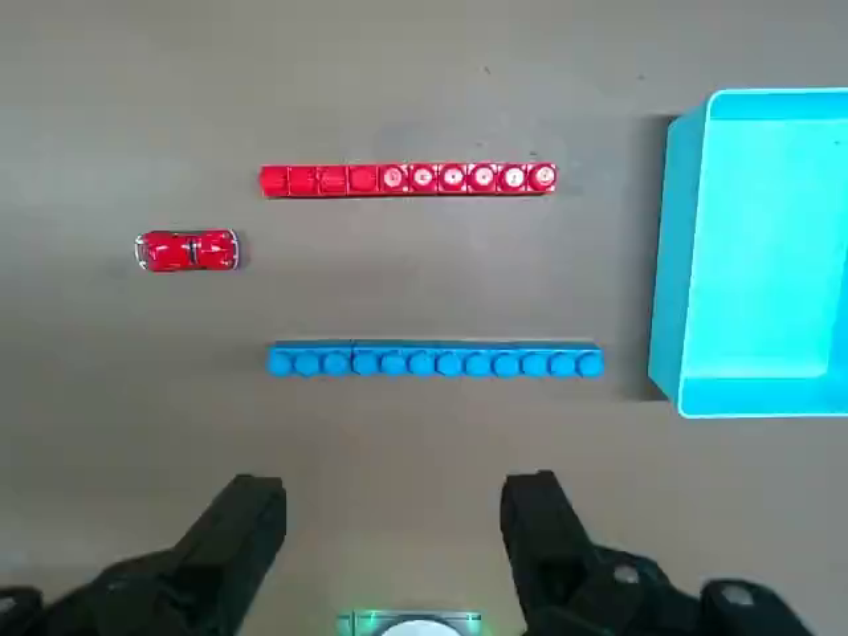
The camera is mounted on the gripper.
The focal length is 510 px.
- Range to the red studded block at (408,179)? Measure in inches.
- 20.8 inches
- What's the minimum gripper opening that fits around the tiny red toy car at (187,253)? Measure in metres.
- 0.042 metres
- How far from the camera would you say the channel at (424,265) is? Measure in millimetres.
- 596 millimetres
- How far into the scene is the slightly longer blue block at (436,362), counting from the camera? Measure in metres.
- 0.571 metres
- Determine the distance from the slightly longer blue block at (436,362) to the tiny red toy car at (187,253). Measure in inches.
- 11.8 inches
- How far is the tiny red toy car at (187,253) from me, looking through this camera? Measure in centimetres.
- 56.2 centimetres
